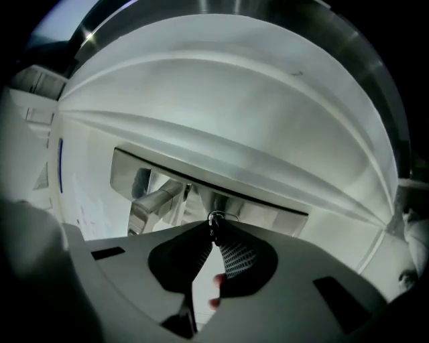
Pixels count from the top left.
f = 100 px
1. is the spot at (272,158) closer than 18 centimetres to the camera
Yes.
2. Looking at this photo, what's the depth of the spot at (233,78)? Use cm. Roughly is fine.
7 centimetres.
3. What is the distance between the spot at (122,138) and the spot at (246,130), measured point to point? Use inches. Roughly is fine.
6 inches.
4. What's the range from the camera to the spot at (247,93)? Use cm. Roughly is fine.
7 centimetres.
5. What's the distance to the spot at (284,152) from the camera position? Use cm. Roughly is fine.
8 centimetres.
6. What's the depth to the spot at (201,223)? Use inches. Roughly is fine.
4 inches.
